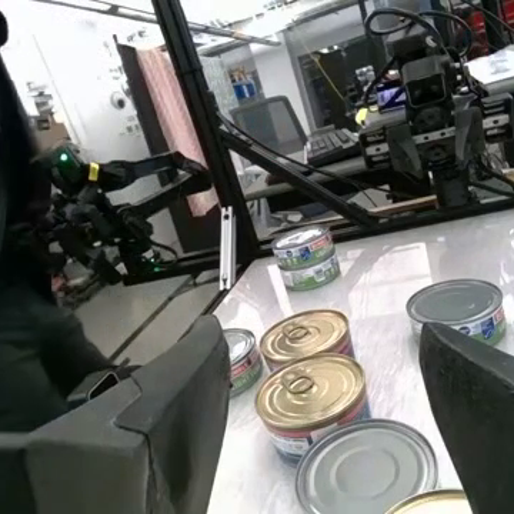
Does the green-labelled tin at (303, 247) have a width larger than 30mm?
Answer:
Yes
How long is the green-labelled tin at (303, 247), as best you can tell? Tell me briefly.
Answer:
Somewhere around 80mm.
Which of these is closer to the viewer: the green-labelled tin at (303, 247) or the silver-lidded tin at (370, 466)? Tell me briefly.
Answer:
the silver-lidded tin
